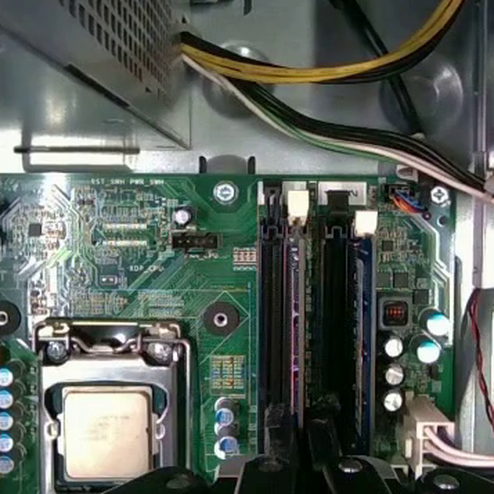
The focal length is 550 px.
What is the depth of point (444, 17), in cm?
14.8
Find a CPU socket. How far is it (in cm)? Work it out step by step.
Pixel: (115, 379)
Opposite edges: (40, 416), (188, 411)
Apparent span = sqrt((188 - 40)^2 + (416 - 411)^2) = 148 px
Real span ≈ 4.9 cm
Depth = focal length * real span / apparent span = 550 * 4.9 / 148 = 18.2 cm
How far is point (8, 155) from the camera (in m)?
0.19
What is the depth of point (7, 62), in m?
0.07
